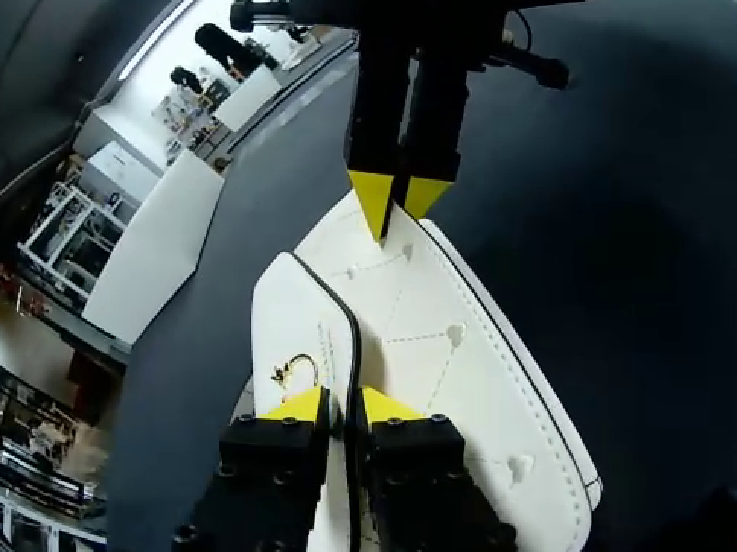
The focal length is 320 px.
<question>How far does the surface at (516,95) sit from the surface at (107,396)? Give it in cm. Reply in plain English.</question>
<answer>The Euclidean distance from the surface at (107,396) to the surface at (516,95) measures 444.6 centimetres.</answer>
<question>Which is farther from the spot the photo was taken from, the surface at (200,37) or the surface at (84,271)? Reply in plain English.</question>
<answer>Checking the surface at (200,37) against the surface at (84,271), the farther from the camera turns out to be the surface at (200,37).</answer>
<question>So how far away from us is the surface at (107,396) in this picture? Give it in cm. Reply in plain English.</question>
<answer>Along the camera's viewing axis, the surface at (107,396) is 275.5 centimetres out.</answer>
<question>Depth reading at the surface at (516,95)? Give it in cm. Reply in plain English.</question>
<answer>The distance between the lens and the surface at (516,95) is 24.4 centimetres.</answer>
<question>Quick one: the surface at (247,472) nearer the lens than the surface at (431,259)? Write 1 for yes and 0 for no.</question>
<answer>1</answer>
